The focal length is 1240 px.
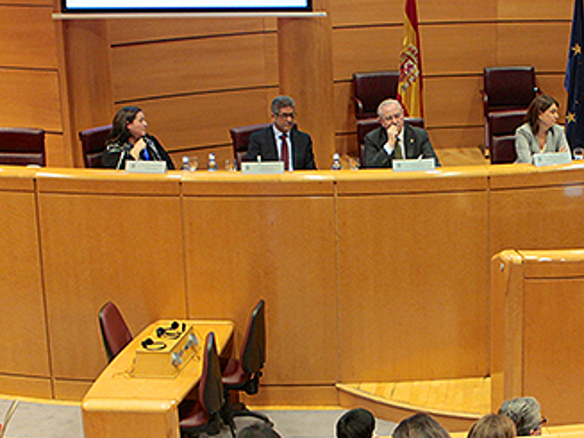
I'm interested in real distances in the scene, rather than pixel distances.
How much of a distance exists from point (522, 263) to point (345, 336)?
4.06 feet

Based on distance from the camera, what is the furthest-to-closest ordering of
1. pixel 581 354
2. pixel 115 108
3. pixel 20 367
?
pixel 115 108 → pixel 20 367 → pixel 581 354

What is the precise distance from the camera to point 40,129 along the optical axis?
847 centimetres

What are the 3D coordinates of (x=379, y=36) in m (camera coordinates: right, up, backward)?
(0.73, 1.52, -10.38)

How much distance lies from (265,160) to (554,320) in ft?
7.66

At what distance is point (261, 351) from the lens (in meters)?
6.33

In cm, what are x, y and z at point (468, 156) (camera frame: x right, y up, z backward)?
(148, 53, -1041)

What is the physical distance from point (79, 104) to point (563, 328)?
428 cm

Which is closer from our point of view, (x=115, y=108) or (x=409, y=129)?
(x=409, y=129)

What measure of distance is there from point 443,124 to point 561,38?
125 centimetres

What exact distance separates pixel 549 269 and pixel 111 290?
238 cm

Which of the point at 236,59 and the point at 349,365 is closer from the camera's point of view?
the point at 349,365

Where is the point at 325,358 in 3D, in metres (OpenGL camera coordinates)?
(0.18, -0.74, -6.64)

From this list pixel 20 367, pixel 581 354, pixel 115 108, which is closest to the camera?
pixel 581 354

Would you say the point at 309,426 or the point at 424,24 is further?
the point at 424,24

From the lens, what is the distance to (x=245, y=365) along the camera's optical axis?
6247mm

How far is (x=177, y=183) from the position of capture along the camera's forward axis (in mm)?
6534

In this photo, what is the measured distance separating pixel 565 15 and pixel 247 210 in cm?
497

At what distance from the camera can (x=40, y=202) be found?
266 inches

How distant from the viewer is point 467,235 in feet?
21.1

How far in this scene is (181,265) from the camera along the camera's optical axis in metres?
6.66

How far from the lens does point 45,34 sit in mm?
8678

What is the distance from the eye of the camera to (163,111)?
31.6 ft
